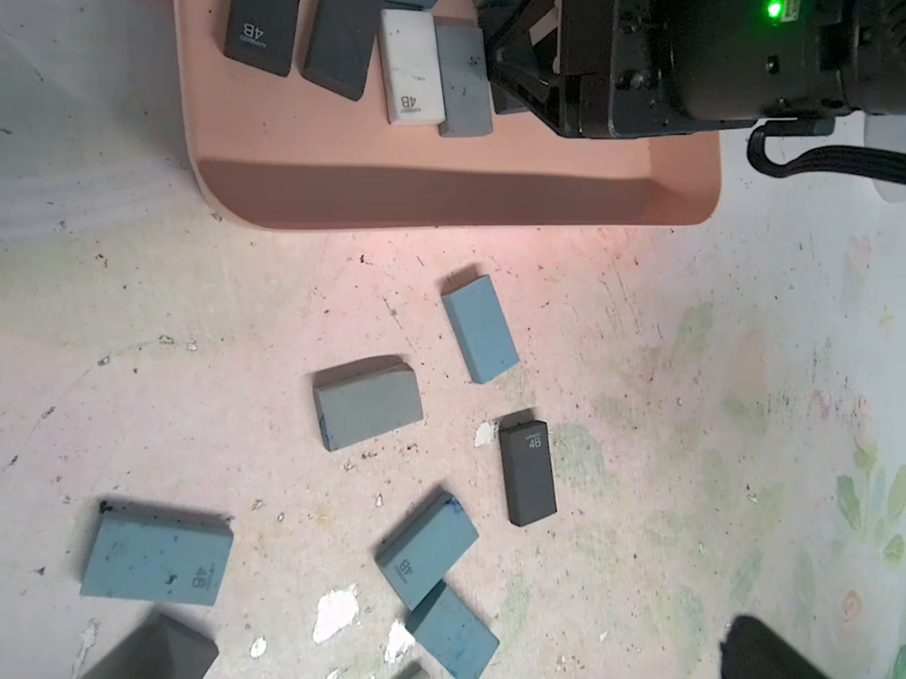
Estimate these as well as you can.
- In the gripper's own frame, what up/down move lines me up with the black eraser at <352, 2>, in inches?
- Up by 3.6 inches
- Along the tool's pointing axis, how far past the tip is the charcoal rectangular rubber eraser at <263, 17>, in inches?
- 7.0 inches
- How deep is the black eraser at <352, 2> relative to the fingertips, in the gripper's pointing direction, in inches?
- 8.0 inches
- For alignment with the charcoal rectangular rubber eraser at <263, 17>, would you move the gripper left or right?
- Left
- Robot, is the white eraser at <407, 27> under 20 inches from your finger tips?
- Yes
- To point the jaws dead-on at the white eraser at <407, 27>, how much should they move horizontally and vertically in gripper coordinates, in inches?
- Left by 0.7 inches, up by 3.2 inches
